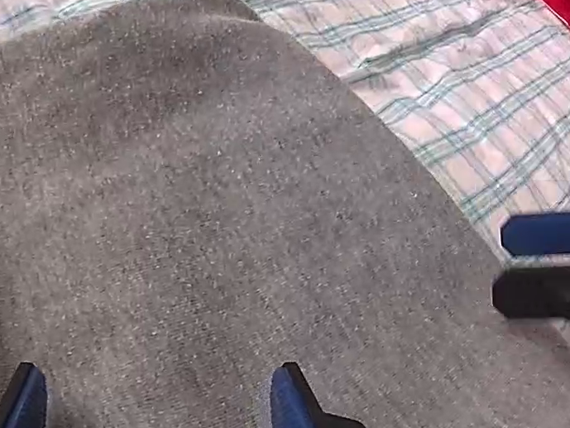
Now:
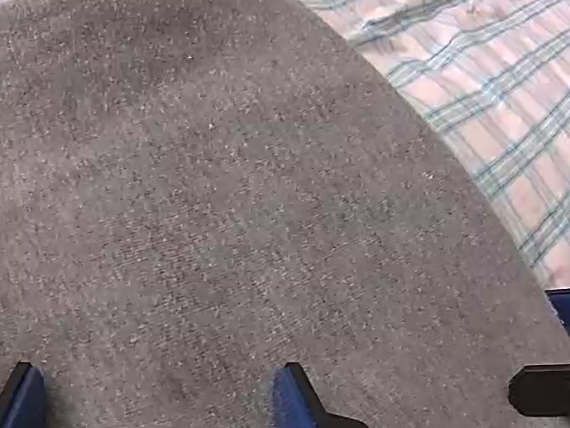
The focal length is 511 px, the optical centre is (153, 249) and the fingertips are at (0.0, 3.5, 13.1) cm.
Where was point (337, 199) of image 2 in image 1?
[332, 215]
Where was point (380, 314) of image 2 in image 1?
[372, 316]
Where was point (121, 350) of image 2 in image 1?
[142, 342]
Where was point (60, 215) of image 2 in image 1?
[87, 226]
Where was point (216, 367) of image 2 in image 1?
[225, 361]
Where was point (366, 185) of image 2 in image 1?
[358, 203]
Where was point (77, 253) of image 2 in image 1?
[102, 259]
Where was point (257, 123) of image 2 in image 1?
[260, 151]
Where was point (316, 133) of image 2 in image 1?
[312, 159]
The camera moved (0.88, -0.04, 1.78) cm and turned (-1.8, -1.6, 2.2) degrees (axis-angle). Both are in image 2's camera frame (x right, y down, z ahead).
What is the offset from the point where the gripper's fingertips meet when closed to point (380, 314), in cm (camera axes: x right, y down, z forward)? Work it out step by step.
Match in image 1: (372, 316)
Lens distortion: too large to triangulate
Depth ≈ 13.4 cm
Right of the camera ≈ 6.4 cm
Down from the camera ≈ 1.8 cm
Offset = (right, down, depth) - fingertips = (6.4, 1.8, 13.4) - (0.0, 3.5, 13.1) = (6.4, -1.7, 0.3) cm
Between the fingers? no
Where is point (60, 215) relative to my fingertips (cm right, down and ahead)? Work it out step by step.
Match in image 1: (87, 226)
Lens distortion: small
With the camera's turn undone = (87, 226) rotated by (1.8, 1.6, -2.2) degrees = (100, 212)
Parallax in x = 100 - 60 = 40 px
Pixels from centre = 100 - 153 = -53 px
Depth = (focal length · move right - pixels from centre · move ahead) / parallax = (511 · 0.88 - (-53) · 1.78) / 40 = (449.68 - (-94.34)) / 40 = 544.02 / 40 = 13.6 cm
Right of the camera = (x - centre x) · depth / focal length = (60 - 153) · 13.6 / 511 = -2.5 cm
Down from the camera = (y - centre y) · depth / focal length = (215 - 249) · 13.6 / 511 = -0.9 cm
Offset = (right, down, depth) - fingertips = (-2.5, -0.9, 13.6) - (0.0, 3.5, 13.1) = (-2.5, -4.4, 0.5) cm
Between the fingers? no
